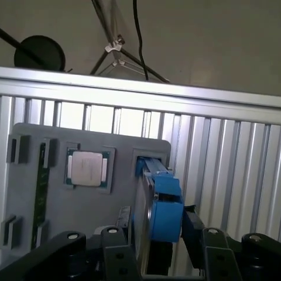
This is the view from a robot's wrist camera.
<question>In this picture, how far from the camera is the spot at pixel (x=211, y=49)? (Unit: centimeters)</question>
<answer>Roughly 112.0 centimeters from the viewpoint.</answer>
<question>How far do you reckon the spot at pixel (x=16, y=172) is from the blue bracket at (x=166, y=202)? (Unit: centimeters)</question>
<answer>Close to 23.0 centimeters.</answer>
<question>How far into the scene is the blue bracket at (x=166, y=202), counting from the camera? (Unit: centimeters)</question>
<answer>The blue bracket at (x=166, y=202) sits about 14.9 centimeters away.</answer>
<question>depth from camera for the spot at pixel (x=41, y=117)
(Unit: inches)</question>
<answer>It's 12.2 inches away.</answer>
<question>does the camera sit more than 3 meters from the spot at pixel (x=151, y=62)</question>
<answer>No</answer>
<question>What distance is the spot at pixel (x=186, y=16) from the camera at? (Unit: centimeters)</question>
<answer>Approximately 111.9 centimeters.</answer>
